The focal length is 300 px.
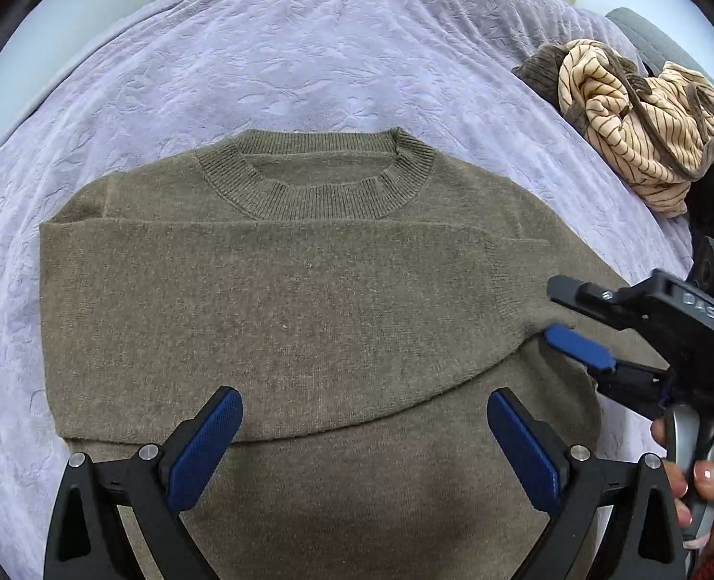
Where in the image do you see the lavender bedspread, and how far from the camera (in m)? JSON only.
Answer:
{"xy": [313, 61], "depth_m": 0.265}

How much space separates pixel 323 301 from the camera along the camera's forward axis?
0.538ft

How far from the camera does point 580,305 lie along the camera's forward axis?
0.404ft

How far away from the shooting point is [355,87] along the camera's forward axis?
0.828 feet

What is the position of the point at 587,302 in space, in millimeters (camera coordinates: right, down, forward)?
(119, 5, 120)

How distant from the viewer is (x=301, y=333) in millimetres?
155

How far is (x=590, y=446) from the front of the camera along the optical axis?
0.515 ft

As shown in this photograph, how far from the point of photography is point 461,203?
209 millimetres

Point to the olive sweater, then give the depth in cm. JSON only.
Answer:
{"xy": [283, 313], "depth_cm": 15.7}

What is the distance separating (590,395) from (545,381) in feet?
0.186

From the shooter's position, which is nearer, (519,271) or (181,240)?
(181,240)

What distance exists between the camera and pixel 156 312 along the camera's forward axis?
14.0 cm

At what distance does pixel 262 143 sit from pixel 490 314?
202mm

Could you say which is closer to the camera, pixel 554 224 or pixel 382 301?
pixel 382 301

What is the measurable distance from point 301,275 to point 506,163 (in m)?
0.229

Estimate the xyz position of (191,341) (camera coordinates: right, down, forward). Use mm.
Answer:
(-89, 27, 140)

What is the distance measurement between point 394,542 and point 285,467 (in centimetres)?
7.7

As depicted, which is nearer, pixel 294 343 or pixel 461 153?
pixel 294 343

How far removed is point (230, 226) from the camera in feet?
0.548
